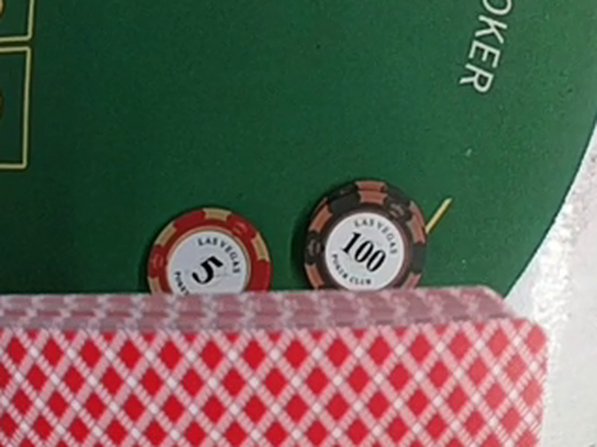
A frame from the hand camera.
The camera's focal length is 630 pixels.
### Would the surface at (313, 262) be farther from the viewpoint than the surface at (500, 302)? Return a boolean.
True

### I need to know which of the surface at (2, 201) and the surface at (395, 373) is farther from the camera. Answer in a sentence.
The surface at (2, 201) sits farther back.

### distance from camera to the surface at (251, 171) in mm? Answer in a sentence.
The depth is 206 mm.

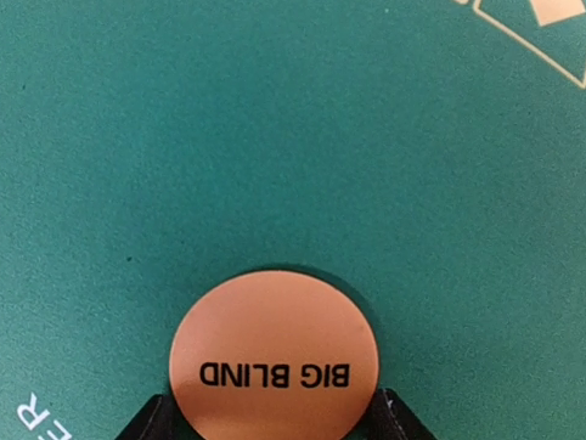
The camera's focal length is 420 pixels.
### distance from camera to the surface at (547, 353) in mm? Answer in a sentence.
The depth is 101 mm.

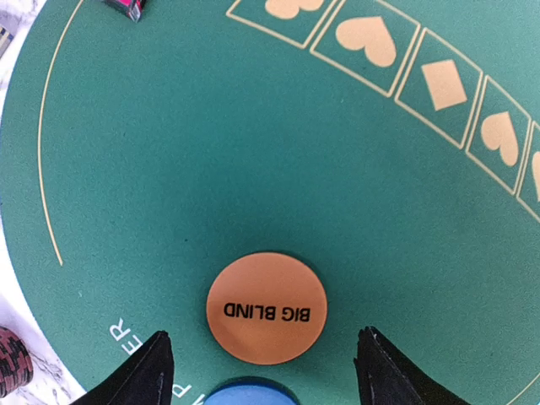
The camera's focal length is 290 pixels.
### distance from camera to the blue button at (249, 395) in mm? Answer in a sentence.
The depth is 110 mm.

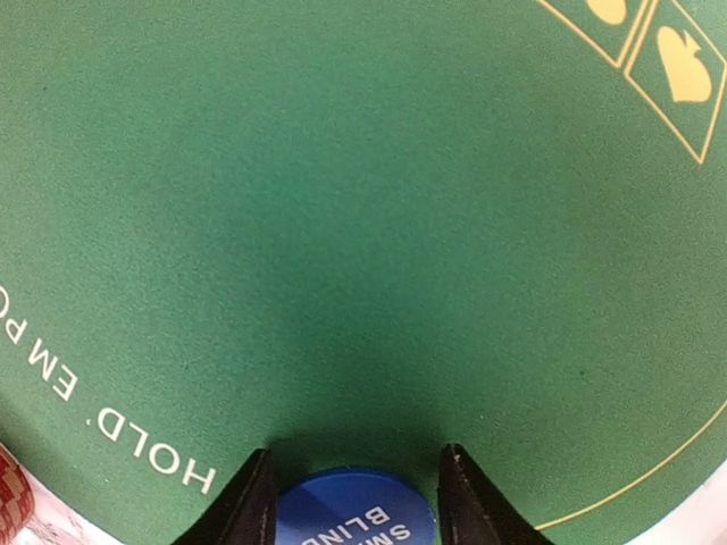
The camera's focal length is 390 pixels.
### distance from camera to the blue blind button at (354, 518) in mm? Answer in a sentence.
The depth is 93 mm.

